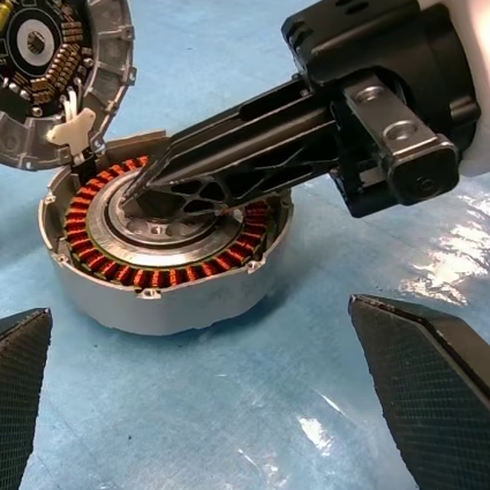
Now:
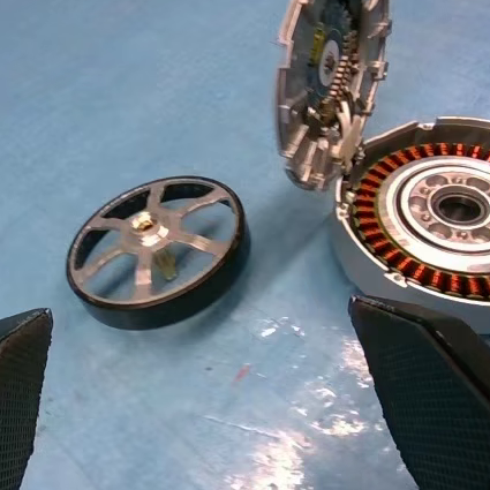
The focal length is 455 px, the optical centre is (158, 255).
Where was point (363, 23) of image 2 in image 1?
[91, 19]
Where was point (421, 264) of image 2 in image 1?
[99, 251]
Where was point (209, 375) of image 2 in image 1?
out of view
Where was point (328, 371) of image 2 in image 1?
hidden
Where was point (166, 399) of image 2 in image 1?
out of view
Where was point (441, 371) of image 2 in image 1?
on the gripper
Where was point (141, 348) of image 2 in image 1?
out of view
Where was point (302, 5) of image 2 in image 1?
out of view
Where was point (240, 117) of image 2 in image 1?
hidden
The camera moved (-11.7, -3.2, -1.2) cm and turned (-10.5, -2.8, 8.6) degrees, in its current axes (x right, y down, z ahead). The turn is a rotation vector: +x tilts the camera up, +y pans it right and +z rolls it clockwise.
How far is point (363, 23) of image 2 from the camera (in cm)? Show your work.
Match in image 1: (91, 19)
Lens distortion: small
Without the rotation = (91, 19) rotated by (10.5, 2.8, -8.6) degrees = (62, -83)
Disparity in x = 62 - 363 = -301 px
Pixels from centre = 62 - 158 = -96 px
Depth = (focal length × move right - pixels from centre × move ahead) / disparity = (455 × (-11.7) - (-96) × (-1.2)) / (-301) = (-5323.5 - 115.2) / (-301) = -5438.7 / (-301) = 18.1 cm
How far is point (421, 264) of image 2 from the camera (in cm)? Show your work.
Match in image 1: (99, 251)
Lens distortion: small
Without the rotation = (99, 251) rotated by (10.5, 2.8, -8.6) degrees = (114, 174)
Disparity in x = 114 - 421 = -307 px
Pixels from centre = 114 - 158 = -44 px
Depth = (focal length × move right - pixels from centre × move ahead) / disparity = (455 × (-11.7) - (-44) × (-1.2)) / (-307) = (-5323.5 - 52.8) / (-307) = -5376.3 / (-307) = 17.5 cm
